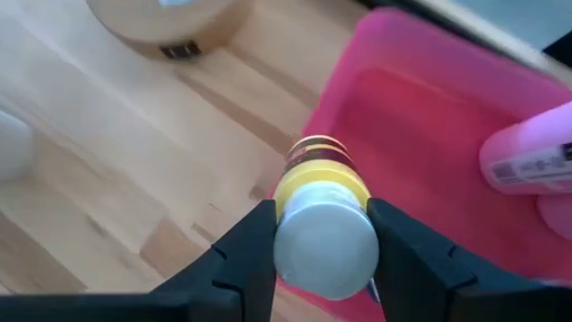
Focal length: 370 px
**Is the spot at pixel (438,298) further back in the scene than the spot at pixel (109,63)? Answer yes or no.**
No

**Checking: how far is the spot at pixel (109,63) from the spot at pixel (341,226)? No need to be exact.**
About 30 centimeters, straight-line.

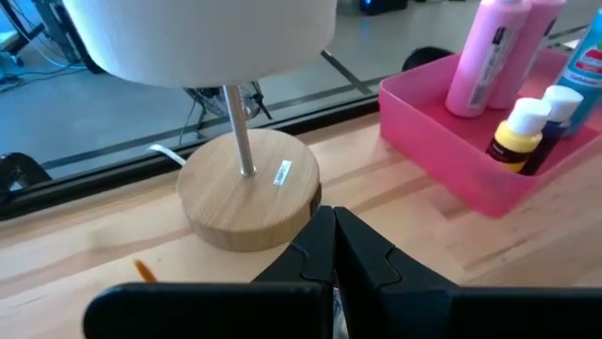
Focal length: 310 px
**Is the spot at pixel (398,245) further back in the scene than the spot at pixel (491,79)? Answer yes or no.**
No

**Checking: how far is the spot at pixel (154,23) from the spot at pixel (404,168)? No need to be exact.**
About 29 centimeters, straight-line.

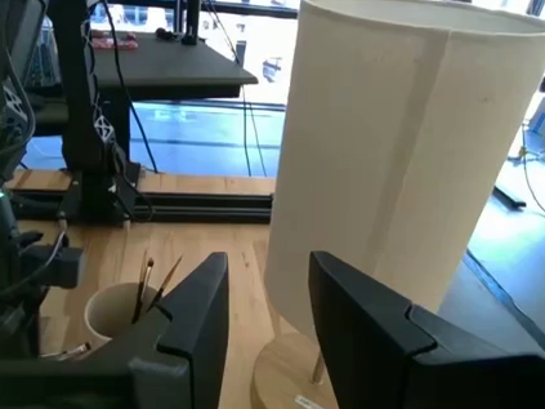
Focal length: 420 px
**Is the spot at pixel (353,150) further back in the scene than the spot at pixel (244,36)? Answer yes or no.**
No

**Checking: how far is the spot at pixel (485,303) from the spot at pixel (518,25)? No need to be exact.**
About 200 centimeters, straight-line.

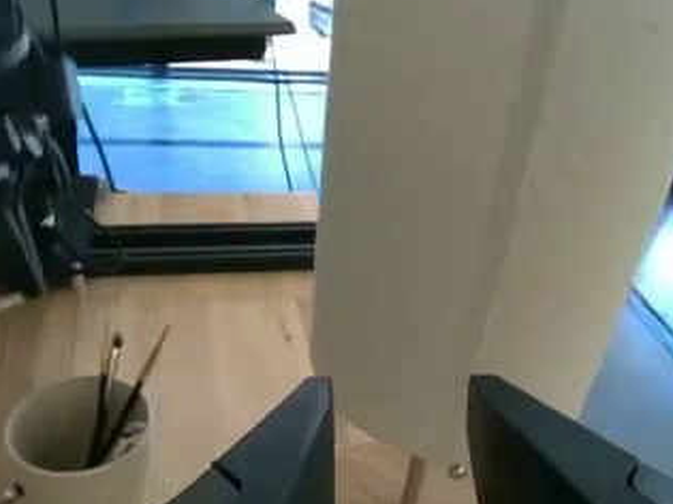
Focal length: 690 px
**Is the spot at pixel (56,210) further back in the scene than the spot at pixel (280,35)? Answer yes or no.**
No

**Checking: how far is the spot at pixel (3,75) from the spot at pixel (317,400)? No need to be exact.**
About 36 centimeters, straight-line.

